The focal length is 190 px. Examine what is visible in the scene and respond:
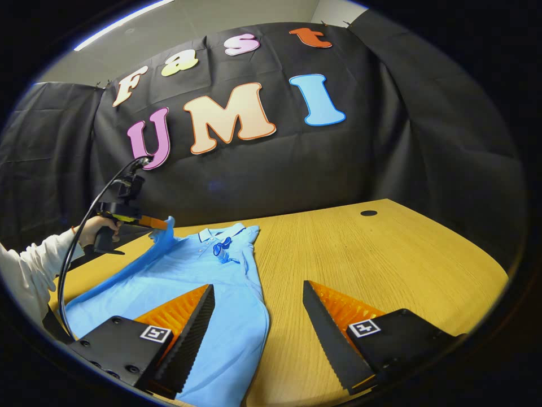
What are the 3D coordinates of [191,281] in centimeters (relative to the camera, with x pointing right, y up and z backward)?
(-15.1, -17.0, -29.5)

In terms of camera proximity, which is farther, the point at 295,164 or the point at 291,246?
the point at 295,164

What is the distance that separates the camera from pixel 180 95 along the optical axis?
0.610 m

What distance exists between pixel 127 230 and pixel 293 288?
963 millimetres

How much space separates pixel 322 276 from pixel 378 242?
0.161 meters

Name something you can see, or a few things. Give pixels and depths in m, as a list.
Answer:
- wood-grain table [375, 260]: 0.264 m

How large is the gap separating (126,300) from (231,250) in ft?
0.912

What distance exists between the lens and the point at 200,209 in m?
0.735

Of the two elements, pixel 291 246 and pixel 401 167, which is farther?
pixel 401 167

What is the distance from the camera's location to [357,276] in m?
0.238

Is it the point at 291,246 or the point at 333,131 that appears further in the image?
the point at 333,131

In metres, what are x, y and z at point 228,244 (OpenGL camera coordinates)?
(-0.110, -0.122, -0.456)

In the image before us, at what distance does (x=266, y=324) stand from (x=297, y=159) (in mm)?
600

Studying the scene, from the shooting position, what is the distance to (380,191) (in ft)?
2.144

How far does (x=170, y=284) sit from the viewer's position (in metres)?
0.280

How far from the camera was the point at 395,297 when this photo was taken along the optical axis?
163 millimetres

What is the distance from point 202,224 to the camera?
0.757m

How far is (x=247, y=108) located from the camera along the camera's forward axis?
626mm
